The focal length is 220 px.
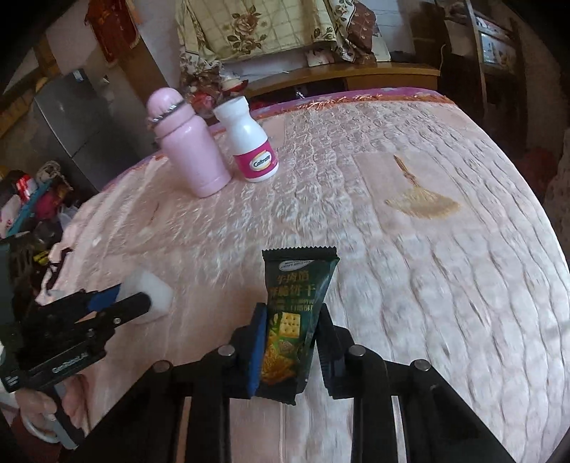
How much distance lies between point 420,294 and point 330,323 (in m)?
0.083

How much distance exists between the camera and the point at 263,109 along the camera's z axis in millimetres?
480

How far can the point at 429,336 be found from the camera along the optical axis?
0.376ft

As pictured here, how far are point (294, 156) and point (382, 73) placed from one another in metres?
1.034

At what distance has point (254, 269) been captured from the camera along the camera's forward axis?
0.190m

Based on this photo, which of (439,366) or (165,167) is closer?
(439,366)

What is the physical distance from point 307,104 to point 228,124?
284 mm

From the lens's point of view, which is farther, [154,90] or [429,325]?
[154,90]

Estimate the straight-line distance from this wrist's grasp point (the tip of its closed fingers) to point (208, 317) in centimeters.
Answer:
8.6

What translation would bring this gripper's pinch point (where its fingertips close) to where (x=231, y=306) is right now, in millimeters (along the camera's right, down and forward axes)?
(-49, 10, 46)

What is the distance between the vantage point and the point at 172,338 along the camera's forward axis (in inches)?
6.81

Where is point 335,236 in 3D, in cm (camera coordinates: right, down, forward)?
(4.0, -1.2, 18.4)

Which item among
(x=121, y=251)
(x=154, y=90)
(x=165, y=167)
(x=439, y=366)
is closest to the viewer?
(x=439, y=366)

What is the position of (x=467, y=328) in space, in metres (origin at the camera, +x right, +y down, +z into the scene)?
(0.122, 0.053, 0.105)

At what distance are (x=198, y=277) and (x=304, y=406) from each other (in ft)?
0.510

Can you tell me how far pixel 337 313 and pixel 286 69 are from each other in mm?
1544

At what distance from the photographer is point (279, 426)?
0.110 m

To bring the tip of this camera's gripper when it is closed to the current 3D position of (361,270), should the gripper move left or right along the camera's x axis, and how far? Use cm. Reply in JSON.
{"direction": "right", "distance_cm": 5.4}

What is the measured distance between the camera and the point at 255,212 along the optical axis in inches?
9.27

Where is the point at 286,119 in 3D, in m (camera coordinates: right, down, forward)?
(-0.004, -0.265, 0.383)

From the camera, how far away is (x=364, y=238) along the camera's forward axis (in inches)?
6.87

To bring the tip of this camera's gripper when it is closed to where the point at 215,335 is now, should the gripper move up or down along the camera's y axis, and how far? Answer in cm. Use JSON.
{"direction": "down", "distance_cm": 3.2}

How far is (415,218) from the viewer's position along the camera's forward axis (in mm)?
168

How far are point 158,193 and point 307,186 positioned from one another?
323mm

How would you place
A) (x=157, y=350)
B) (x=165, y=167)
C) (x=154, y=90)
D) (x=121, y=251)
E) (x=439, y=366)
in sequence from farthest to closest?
(x=154, y=90), (x=165, y=167), (x=121, y=251), (x=157, y=350), (x=439, y=366)

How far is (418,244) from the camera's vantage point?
0.507ft

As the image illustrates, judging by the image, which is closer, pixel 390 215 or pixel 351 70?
pixel 390 215
